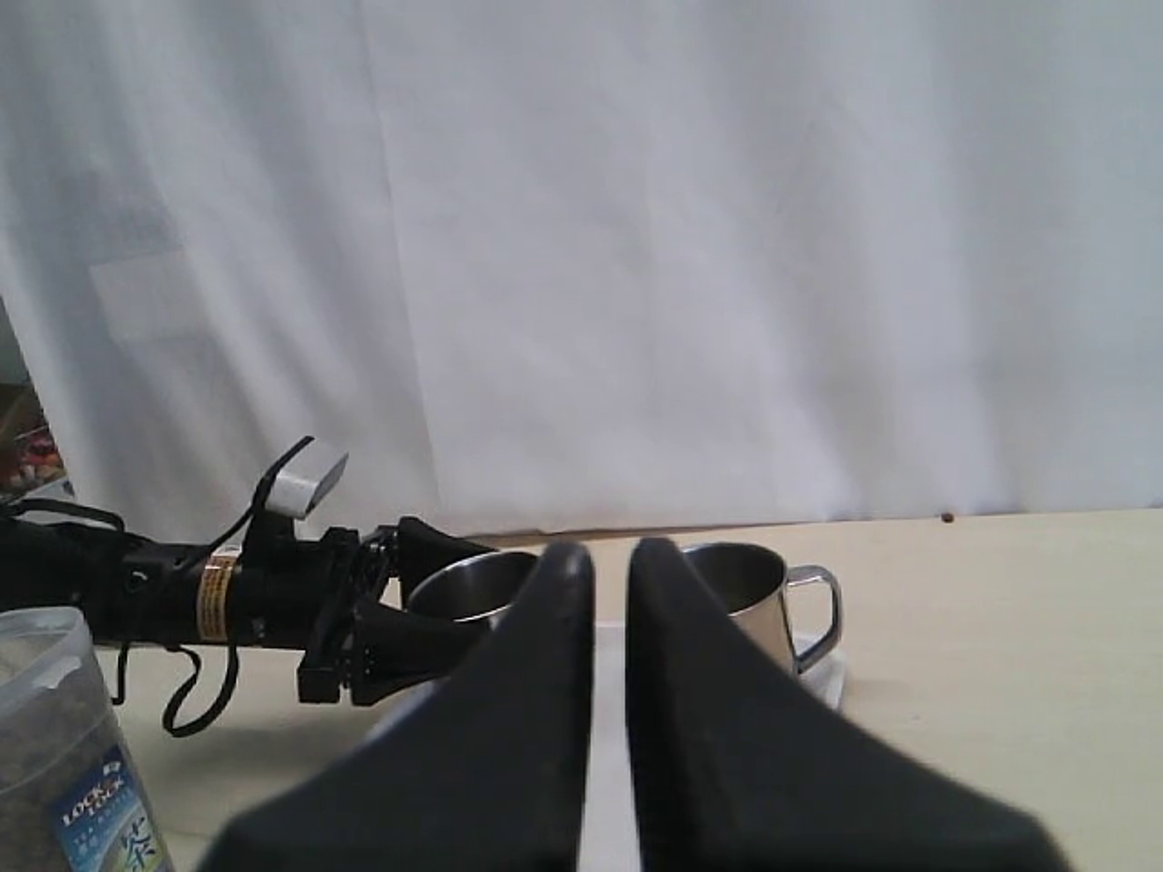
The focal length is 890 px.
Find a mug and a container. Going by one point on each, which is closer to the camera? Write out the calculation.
Mug: at (749, 576), depth ≈ 50.1 cm
Container: at (75, 809), depth ≈ 36.0 cm
Depths: 36.0 < 50.1
Closer: container
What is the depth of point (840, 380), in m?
0.65
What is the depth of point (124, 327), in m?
0.81
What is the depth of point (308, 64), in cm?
68.1
